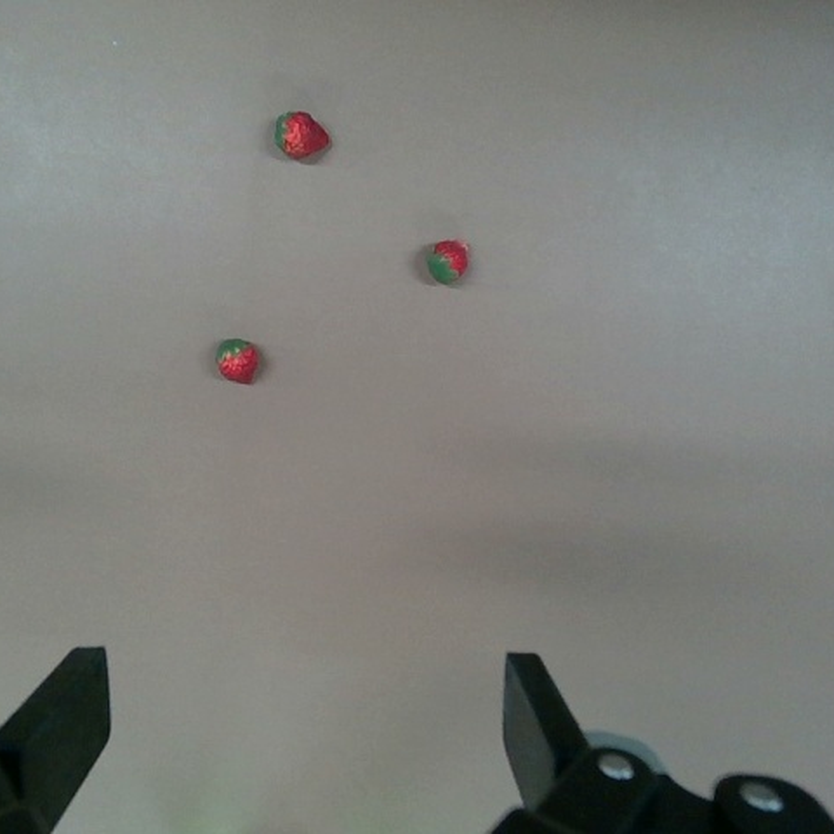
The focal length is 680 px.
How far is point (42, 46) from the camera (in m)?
0.493
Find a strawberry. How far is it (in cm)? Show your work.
Pixel: (301, 138)
Edges: (280, 117), (315, 151)
Size in pixels = sqrt((315 - 280)^2 + (151 - 117)^2) = 49 px
Physical size ≈ 3.4 cm
Depth = focal length * physical size / size in pixels = 680 * 3.4 / 49 = 47.2 cm
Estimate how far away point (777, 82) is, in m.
0.506
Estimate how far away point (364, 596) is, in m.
0.598
